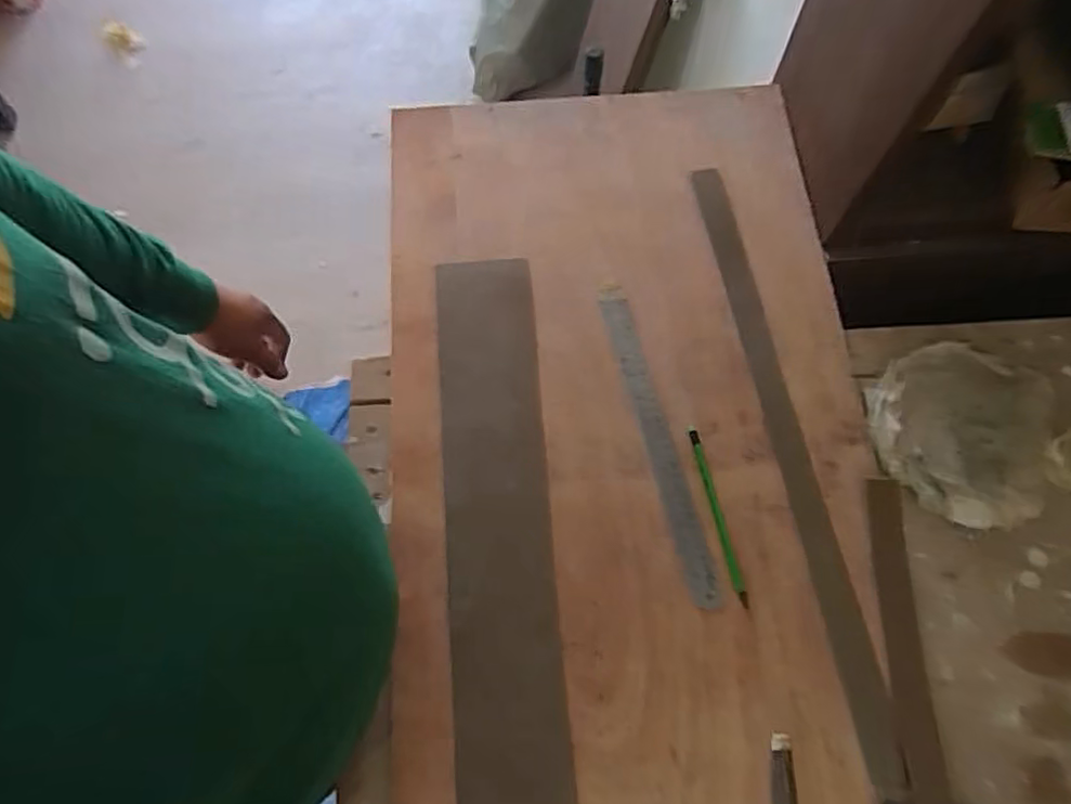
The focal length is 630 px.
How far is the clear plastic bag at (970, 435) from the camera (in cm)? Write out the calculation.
Opposite edges: (869, 432), (1053, 432)
Actual span across the line of sight ≈ 17.6 cm
Apparent span = 1053 − 869 = 184 px
Depth = focal length × actual span ÷ apparent span = 630 × 17.6 ÷ 184 = 60.3 cm
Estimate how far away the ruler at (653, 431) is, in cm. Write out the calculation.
Opposite edges: (608, 289), (712, 609)
Actual span across the line of sight ≈ 32.5 cm
Apparent span = √((712 − 608)² + (609 − 289)²) = 336 px
Depth = focal length × actual span ÷ apparent span = 630 × 32.5 ÷ 336 = 60.9 cm
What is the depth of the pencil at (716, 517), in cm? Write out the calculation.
Opposite edges: (690, 428), (745, 608)
Actual span across the line of sight ≈ 17.3 cm
Apparent span = √((745 − 690)² + (608 − 428)²) = 188 px
Depth = focal length × actual span ÷ apparent span = 630 × 17.3 ÷ 188 = 58.0 cm
